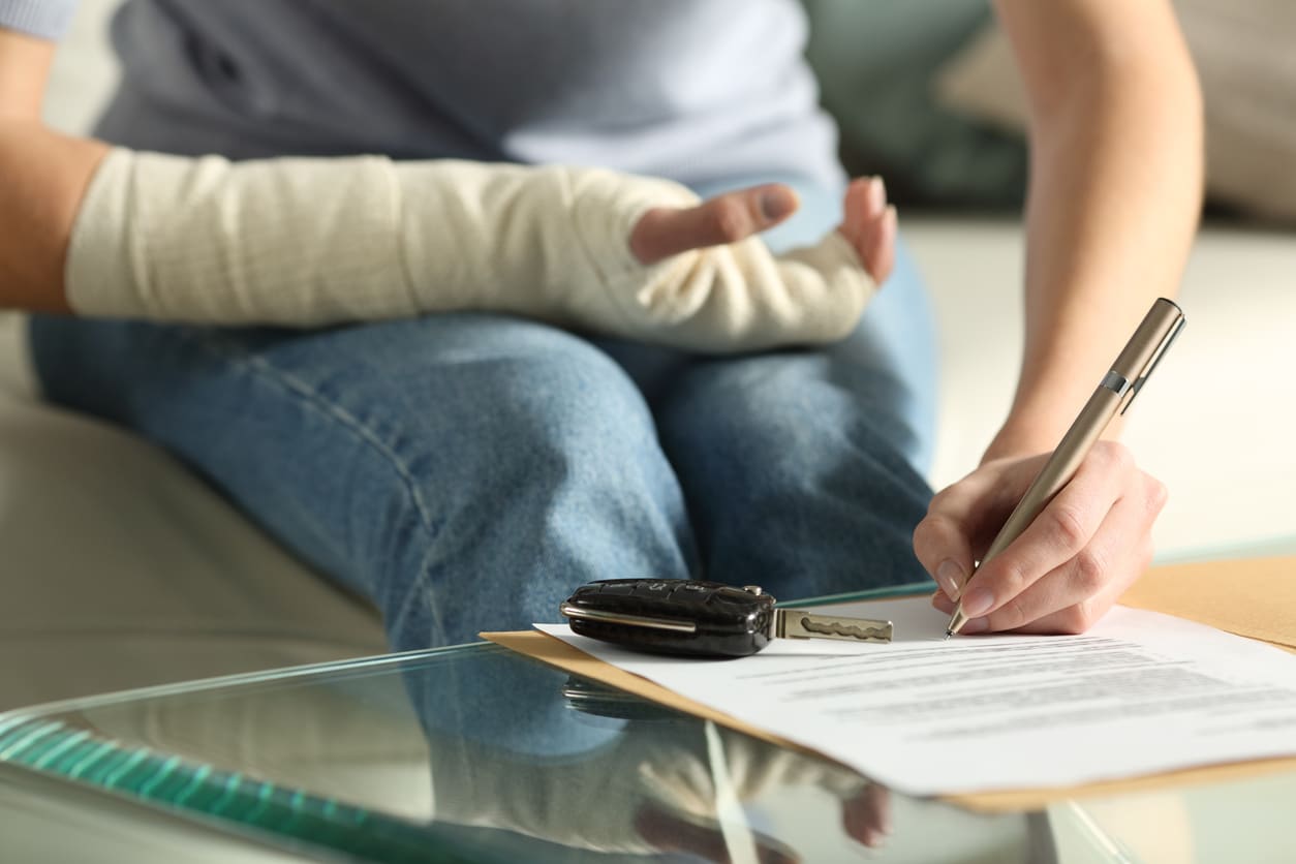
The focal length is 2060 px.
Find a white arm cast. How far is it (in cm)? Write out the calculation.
Position in the image: (435, 253)
Opposite edges: (80, 220), (870, 285)
Size in the image = √((870 - 80)² + (285 - 220)²) = 793 px
Physical size ≈ 33.0 cm
Distance from the camera = focal length × physical size / size in the image = 2060 × 33.0 / 793 = 85.7 cm
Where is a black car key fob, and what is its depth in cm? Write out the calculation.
Position in the image: (699, 618)
Opposite edges: (561, 608), (891, 631)
Size in the image = √((891 - 561)² + (631 - 608)²) = 331 px
Physical size ≈ 9.8 cm
Distance from the camera = focal length × physical size / size in the image = 2060 × 9.8 / 331 = 61.0 cm
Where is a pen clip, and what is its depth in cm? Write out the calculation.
Position in the image: (1152, 363)
Opposite edges: (1120, 412), (1183, 316)
Size in the image = √((1183 - 1120)² + (412 - 316)²) = 115 px
Physical size ≈ 3.7 cm
Distance from the camera = focal length × physical size / size in the image = 2060 × 3.7 / 115 = 66.3 cm
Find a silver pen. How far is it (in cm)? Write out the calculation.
Position in the image: (1087, 428)
Opposite edges: (945, 635), (1176, 306)
Size in the image = √((1176 - 945)² + (635 - 306)²) = 402 px
Physical size ≈ 12.7 cm
Distance from the camera = focal length × physical size / size in the image = 2060 × 12.7 / 402 = 65.1 cm
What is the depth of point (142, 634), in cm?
95.6
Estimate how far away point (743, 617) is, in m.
0.605
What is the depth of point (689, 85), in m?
1.015
